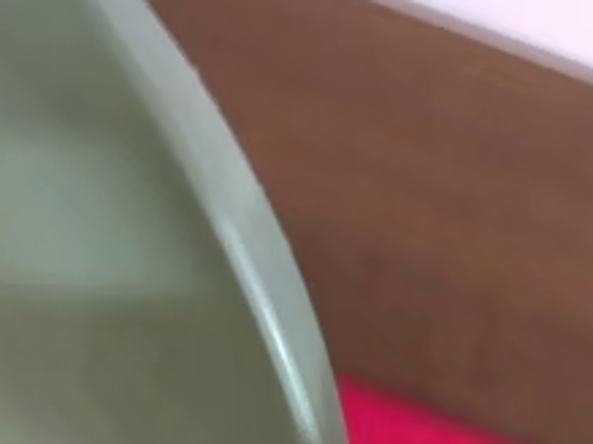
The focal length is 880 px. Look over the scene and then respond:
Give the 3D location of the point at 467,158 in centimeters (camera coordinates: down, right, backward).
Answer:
(-3.0, 8.1, -41.1)

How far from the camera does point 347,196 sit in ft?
1.269

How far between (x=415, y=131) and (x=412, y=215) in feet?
0.162

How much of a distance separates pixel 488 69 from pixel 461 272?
0.421ft

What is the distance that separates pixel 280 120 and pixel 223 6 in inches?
2.97

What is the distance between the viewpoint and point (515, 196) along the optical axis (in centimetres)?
40.3

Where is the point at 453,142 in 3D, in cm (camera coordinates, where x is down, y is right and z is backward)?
(-3.8, 7.6, -41.5)

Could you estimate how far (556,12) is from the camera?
1.416ft

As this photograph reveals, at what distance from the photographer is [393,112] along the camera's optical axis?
0.420 meters

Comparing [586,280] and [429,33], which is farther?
[429,33]

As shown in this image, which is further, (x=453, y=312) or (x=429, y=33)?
(x=429, y=33)

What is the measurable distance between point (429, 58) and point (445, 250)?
11.6 cm

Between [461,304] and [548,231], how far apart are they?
0.062 meters

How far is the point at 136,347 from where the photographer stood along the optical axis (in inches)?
4.65

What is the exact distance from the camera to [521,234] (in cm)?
39.1

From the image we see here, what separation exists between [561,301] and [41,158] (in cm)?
30.0

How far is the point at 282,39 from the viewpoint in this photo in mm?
434

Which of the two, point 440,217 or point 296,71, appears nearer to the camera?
point 440,217

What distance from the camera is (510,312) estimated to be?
367 mm

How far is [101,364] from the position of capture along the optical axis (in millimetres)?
121

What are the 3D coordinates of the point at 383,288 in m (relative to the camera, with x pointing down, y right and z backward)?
(0.027, 0.037, -0.363)
